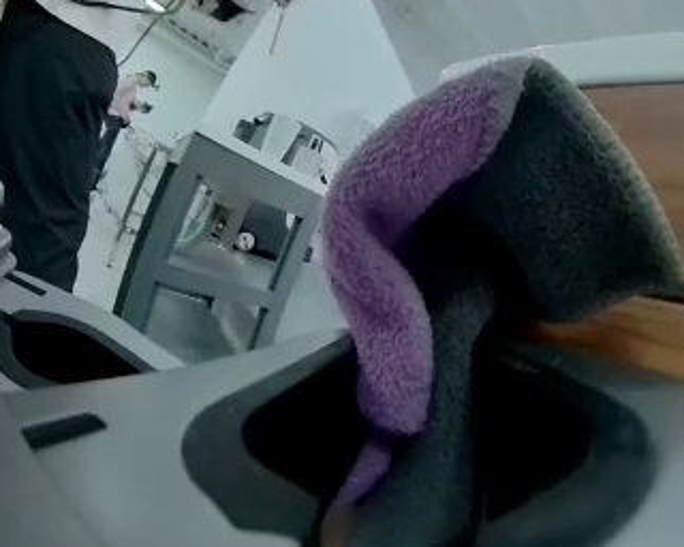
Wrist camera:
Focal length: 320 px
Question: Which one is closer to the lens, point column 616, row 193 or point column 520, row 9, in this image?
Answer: Point column 616, row 193 is in front.

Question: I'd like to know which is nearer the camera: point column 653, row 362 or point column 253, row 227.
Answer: Point column 653, row 362 is nearer the lens.

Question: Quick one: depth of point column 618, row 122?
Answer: Close to 2.9 in.

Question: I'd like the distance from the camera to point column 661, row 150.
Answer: About 2.4 in.

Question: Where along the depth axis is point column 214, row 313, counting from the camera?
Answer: 54.0 in, roughly.

